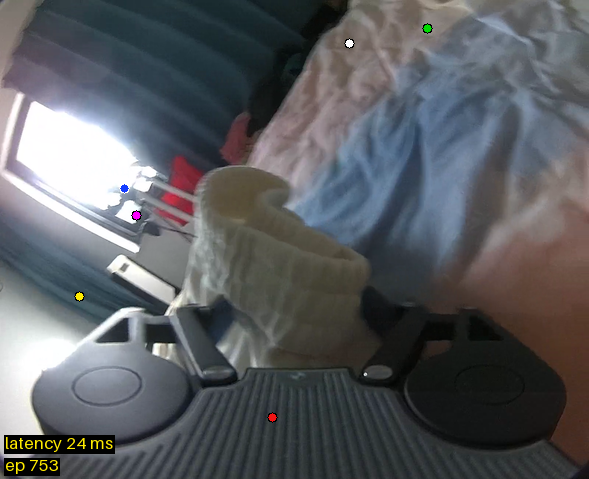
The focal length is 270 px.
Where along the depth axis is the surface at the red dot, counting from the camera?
~0.046 metres

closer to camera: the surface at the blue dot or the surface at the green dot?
The surface at the green dot

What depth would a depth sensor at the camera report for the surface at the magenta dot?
~1.731 metres

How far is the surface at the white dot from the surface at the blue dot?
~1.079 metres

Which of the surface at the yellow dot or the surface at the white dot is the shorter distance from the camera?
The surface at the white dot

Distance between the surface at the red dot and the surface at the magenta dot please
~2.065 metres

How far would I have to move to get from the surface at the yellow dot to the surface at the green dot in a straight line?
~2.453 metres

